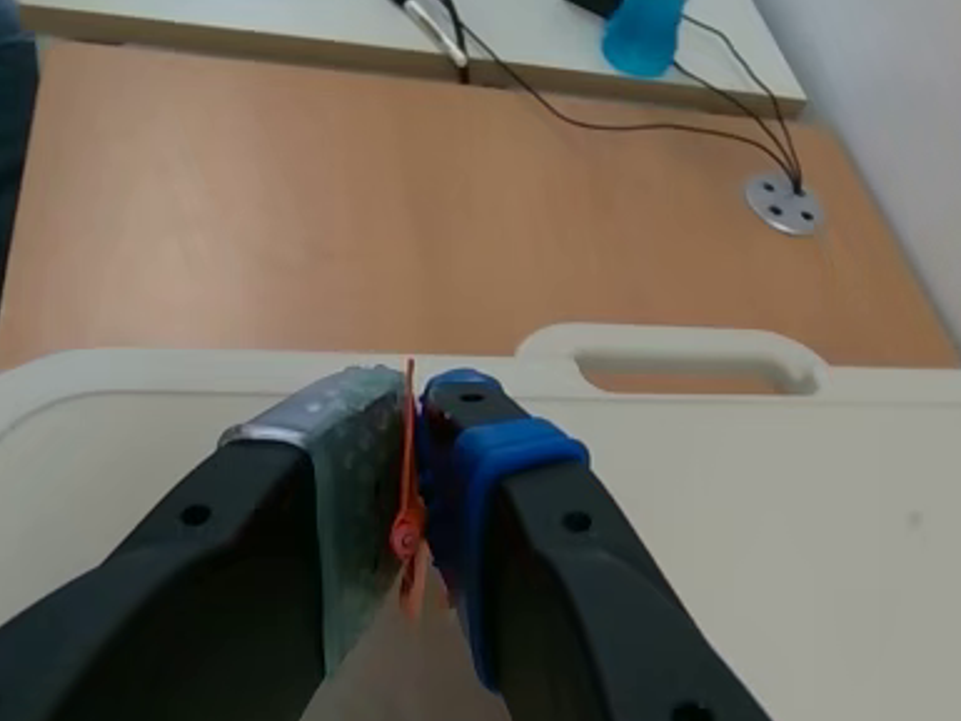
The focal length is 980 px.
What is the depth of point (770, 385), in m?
0.403
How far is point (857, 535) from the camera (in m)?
0.347
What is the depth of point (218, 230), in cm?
64.5
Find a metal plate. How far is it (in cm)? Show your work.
Location: (797, 213)
Endpoints: (760, 177), (815, 232)
Apparent size = sqrt((815 - 760)**2 + (232 - 177)**2) = 78 px
Physical size ~ 6.8 cm
Depth = focal length * physical size / apparent size = 980 * 6.8 / 78 = 85.4 cm
